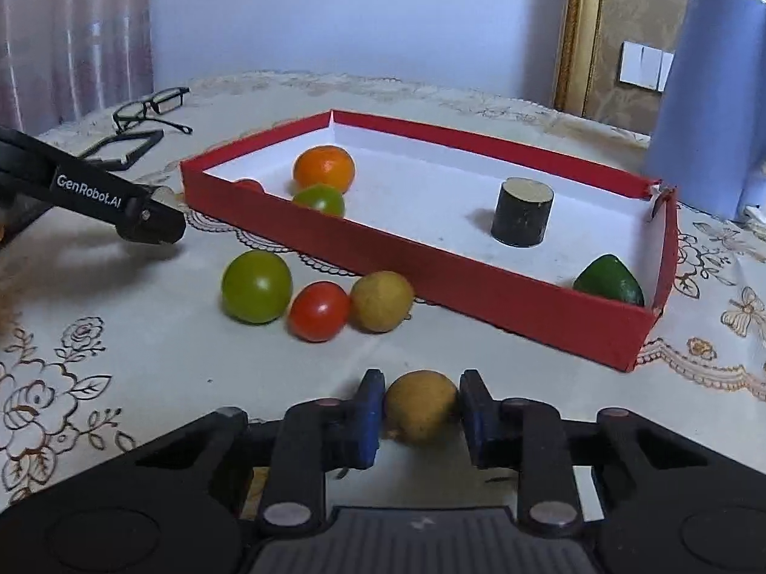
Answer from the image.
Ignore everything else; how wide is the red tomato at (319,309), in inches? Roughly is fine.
1 inch
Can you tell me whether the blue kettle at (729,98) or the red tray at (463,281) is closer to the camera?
The red tray
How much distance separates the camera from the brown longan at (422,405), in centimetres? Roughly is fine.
13 centimetres
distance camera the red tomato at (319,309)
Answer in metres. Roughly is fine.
0.19 metres
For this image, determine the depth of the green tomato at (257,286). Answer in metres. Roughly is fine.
0.19 metres
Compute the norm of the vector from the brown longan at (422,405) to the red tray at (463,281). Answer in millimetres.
89 millimetres
